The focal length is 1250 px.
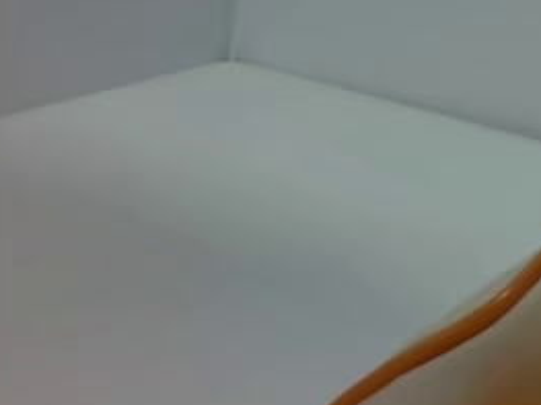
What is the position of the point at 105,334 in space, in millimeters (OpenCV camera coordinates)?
(-55, 44, 438)

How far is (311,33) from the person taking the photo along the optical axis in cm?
84.2

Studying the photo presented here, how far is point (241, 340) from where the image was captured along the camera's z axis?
1.469 feet

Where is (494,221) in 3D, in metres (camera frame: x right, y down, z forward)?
(0.111, 0.010, 0.615)

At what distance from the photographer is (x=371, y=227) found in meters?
0.579

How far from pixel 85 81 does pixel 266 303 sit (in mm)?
275

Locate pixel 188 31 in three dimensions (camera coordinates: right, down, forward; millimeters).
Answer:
(-53, -110, 806)

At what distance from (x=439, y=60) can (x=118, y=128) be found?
9.45 inches

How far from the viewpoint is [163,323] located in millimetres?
451

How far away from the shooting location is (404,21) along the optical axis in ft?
2.662

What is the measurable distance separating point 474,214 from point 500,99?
0.194m

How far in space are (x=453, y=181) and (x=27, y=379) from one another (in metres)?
0.320

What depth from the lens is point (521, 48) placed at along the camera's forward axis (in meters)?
0.781

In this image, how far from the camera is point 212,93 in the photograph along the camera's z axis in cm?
76.9

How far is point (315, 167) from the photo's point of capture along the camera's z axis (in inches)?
25.69

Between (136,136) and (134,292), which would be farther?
(136,136)

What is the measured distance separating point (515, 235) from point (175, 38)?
0.290 metres

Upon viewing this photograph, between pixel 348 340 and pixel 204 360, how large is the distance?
0.191ft

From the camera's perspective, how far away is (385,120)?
0.767 meters

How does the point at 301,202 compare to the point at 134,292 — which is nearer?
the point at 134,292
